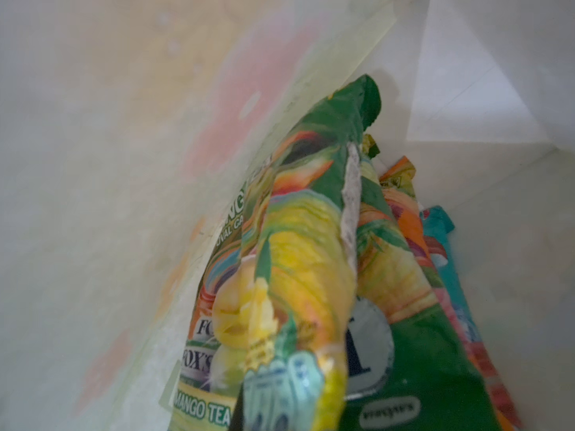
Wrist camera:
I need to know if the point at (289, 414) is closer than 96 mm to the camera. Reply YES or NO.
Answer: YES
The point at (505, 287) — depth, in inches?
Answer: Roughly 6.3 in from the viewpoint.
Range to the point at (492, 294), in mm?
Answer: The depth is 163 mm.
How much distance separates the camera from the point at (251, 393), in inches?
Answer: 2.4 in or so.
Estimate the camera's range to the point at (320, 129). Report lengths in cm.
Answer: It's 9.7 cm away.
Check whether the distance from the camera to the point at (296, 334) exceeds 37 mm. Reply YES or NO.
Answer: YES
